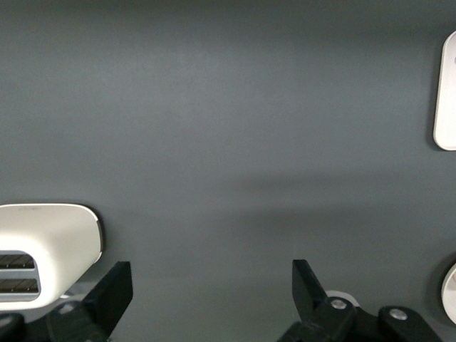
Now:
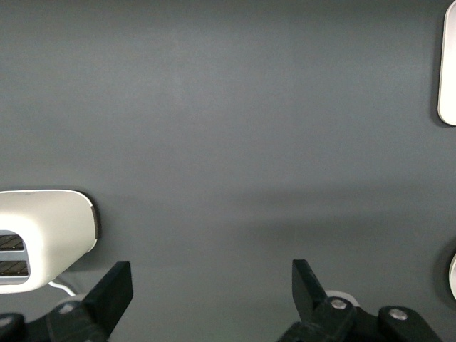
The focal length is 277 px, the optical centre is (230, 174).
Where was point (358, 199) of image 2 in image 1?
[354, 218]
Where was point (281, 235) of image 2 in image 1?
[280, 250]
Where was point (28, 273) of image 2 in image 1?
[38, 291]
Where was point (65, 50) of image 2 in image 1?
[72, 67]
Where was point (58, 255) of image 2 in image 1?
[66, 270]
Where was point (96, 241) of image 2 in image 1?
[101, 253]
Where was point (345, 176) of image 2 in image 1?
[343, 195]
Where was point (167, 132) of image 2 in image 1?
[172, 149]
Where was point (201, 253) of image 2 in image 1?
[203, 266]
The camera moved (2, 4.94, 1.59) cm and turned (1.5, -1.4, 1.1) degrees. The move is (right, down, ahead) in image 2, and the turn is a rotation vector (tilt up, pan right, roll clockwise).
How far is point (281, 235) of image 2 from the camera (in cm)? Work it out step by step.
In image 1: (280, 250)
Lens distortion: small
Without the rotation = (280, 250) rotated by (-1.5, 1.4, -1.1) degrees = (289, 257)
Parallax in y = 257 - 235 = 22 px
Pixels from centre = 257 - 174 = 83 px
Depth = (focal length × move down - pixels from centre × move ahead) / parallax = (277 × 4.94 - 83 × 1.59) / 22 = (1368.38 - 131.97) / 22 = 1236.41 / 22 = 56.2 cm
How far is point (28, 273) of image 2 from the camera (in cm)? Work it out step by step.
In image 1: (38, 291)
Lens distortion: small
Without the rotation = (38, 291) rotated by (-1.5, 1.4, -1.1) degrees = (48, 301)
Parallax in y = 301 - 273 = 28 px
Pixels from centre = 301 - 174 = 127 px
Depth = (focal length × move down - pixels from centre × move ahead) / parallax = (277 × 4.94 - 127 × 1.59) / 28 = (1368.38 - 201.93) / 28 = 1166.45 / 28 = 41.7 cm
